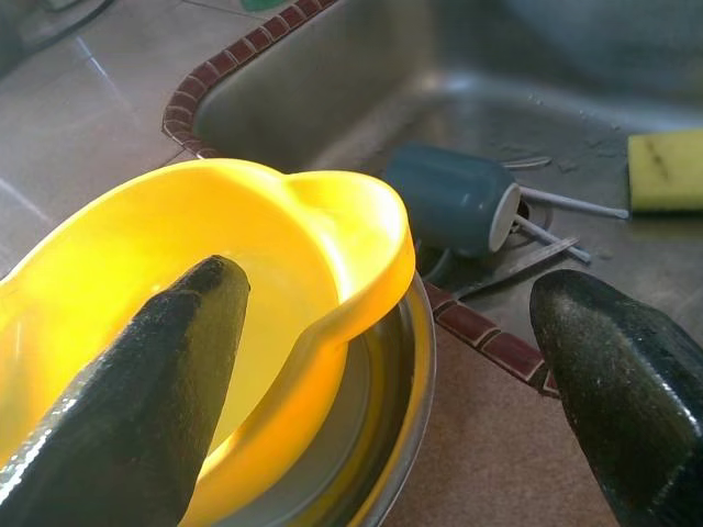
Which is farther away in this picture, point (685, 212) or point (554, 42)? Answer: point (554, 42)
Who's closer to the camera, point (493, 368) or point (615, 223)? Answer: point (493, 368)
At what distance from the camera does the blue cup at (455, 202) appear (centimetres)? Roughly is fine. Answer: 32 cm
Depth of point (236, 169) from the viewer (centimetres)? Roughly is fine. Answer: 14 cm
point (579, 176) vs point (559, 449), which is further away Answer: point (579, 176)
